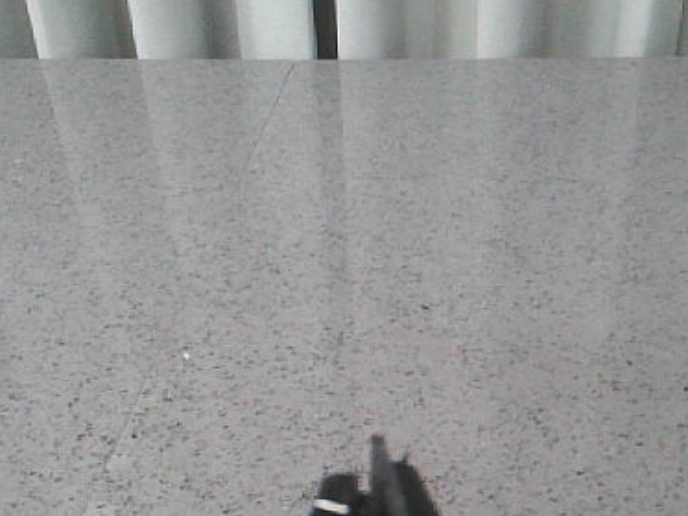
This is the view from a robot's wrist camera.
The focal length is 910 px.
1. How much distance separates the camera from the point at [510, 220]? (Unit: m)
0.517 metres.
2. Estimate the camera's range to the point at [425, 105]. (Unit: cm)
66.6 centimetres.
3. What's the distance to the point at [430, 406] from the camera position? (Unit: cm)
38.3 centimetres.
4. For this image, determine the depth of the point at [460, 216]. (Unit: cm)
52.2 centimetres.
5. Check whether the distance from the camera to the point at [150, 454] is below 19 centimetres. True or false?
False.
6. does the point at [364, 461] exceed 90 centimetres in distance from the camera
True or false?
False.
